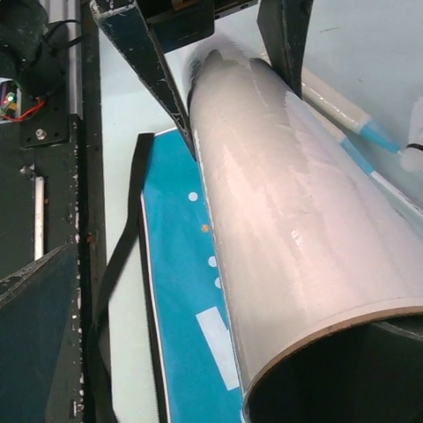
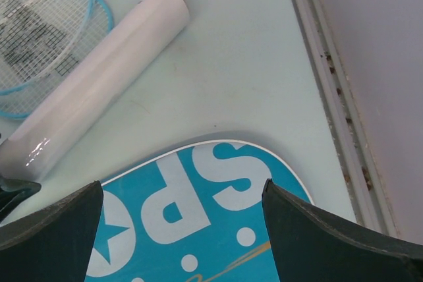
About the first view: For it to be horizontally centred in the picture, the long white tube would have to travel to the left.
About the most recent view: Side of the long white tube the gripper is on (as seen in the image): right
